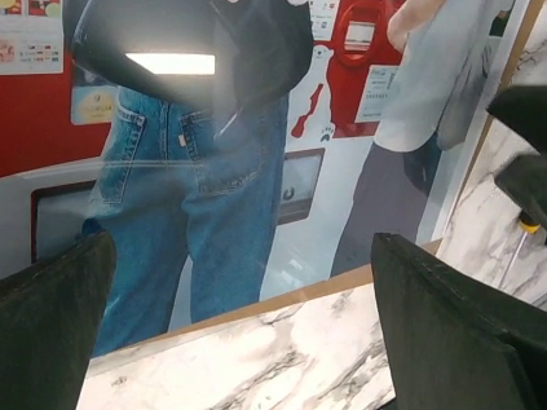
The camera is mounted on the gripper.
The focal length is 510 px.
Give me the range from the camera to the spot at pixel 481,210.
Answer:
Around 340 mm
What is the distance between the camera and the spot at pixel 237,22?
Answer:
Around 144 mm
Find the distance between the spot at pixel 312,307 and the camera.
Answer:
Around 257 mm
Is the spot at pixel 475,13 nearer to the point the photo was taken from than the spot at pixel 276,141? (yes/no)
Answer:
No
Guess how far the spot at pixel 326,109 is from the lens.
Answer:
Around 186 mm
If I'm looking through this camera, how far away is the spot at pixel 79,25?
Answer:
Around 118 mm
